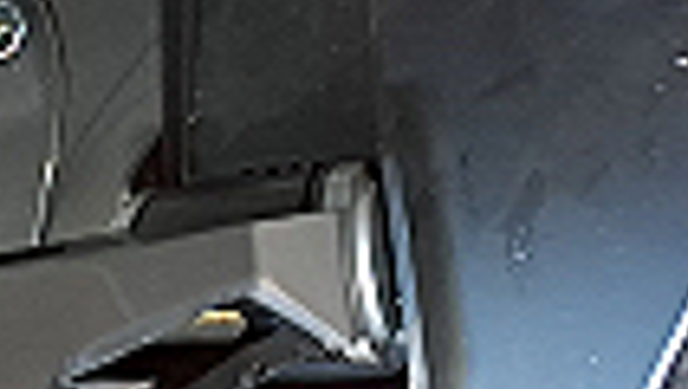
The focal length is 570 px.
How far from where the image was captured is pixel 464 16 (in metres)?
0.40

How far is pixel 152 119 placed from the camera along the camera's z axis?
0.47 metres

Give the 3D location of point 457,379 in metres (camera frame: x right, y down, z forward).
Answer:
(0.073, 0.120, 0.386)

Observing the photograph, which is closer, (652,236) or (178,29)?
(652,236)

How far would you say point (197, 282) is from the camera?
0.668 ft

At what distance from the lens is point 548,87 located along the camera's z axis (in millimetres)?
384

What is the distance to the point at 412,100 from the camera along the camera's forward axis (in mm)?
407

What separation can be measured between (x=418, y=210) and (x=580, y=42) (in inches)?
6.02

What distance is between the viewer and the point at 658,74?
14.47 inches

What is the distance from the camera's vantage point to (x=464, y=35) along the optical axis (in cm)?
40.1

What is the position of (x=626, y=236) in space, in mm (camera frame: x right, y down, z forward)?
(171, 25, 366)

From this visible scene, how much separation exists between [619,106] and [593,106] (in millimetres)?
15

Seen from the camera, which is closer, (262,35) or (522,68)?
(522,68)

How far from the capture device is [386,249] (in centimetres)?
36.1

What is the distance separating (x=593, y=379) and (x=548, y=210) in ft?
0.34

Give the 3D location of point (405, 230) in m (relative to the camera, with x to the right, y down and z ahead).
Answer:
(0.039, 0.022, 0.370)

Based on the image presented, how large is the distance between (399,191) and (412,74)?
0.09 metres

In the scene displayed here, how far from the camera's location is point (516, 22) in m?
0.39

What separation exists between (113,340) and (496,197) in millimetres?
284

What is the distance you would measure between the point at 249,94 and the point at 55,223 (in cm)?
21.1

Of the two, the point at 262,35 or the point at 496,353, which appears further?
the point at 262,35
